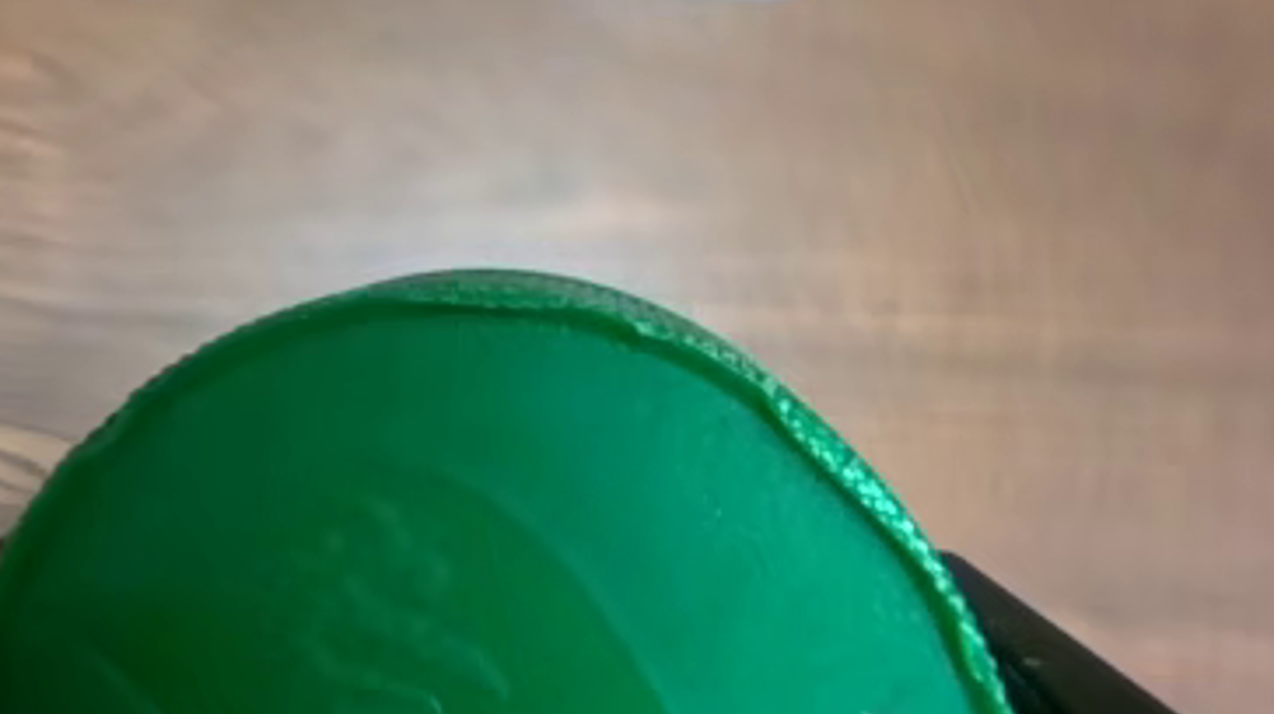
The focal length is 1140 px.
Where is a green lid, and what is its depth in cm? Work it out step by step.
Pixel: (460, 568)
Endpoints: (5, 551), (929, 551)
Apparent size = 929 - 5 = 924 px
True size ≈ 5.8 cm
Depth = focal length * true size / apparent size = 1140 * 5.8 / 924 = 7.2 cm
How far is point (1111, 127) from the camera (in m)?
0.494
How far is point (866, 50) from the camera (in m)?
0.475
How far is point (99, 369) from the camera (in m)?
0.368
